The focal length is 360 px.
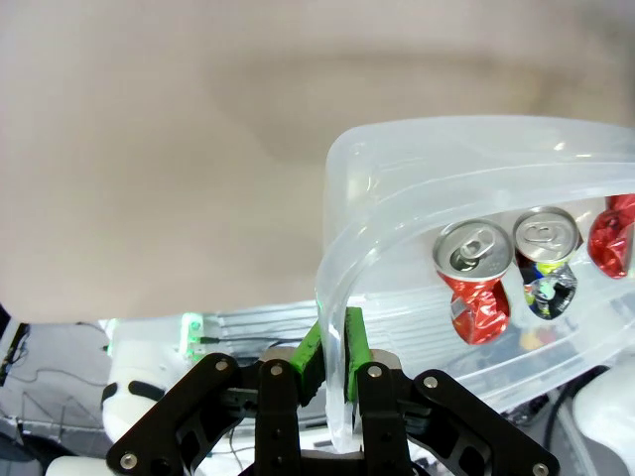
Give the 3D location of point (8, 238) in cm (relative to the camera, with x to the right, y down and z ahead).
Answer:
(-36.3, -0.6, 31.0)

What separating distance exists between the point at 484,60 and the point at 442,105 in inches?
2.42

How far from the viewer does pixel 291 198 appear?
1.125 ft

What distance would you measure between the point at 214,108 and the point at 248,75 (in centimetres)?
3.9

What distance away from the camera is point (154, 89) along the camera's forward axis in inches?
10.10

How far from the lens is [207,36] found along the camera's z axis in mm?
238

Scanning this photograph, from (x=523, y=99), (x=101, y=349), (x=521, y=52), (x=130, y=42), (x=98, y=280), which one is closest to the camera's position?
(x=130, y=42)

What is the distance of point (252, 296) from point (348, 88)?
25.7 centimetres

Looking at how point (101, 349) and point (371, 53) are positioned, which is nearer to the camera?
point (371, 53)

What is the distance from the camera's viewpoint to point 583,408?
0.445 m

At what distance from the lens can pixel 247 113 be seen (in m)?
0.285

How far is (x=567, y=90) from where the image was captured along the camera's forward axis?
299 millimetres

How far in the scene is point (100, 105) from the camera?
0.832 ft

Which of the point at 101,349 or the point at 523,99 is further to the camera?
the point at 101,349

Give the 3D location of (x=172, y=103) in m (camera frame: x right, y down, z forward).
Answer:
(-0.121, -0.116, 0.267)

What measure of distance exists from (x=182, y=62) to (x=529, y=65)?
0.319 metres

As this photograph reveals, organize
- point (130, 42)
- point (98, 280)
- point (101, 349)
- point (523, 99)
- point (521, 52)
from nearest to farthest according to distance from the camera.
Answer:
point (130, 42) < point (521, 52) < point (523, 99) < point (98, 280) < point (101, 349)

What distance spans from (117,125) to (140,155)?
0.035 m

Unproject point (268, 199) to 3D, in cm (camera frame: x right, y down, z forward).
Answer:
(-4.7, -4.2, 34.0)

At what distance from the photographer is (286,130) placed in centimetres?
29.9

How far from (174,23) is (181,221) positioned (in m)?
0.189

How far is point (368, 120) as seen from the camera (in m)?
0.303

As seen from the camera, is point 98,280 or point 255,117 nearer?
point 255,117
